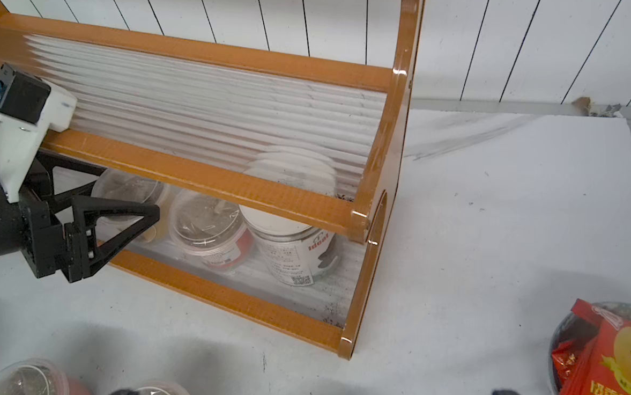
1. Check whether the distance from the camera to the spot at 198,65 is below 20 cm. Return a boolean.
False
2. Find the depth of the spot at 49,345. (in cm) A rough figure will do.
I'd say 37 cm.
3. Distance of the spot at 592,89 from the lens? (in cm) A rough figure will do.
Close to 47 cm.
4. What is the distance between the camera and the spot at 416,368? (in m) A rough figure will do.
It's 0.32 m away.
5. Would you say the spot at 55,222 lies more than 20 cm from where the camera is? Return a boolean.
True
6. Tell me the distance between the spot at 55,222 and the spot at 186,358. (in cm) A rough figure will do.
roughly 16 cm
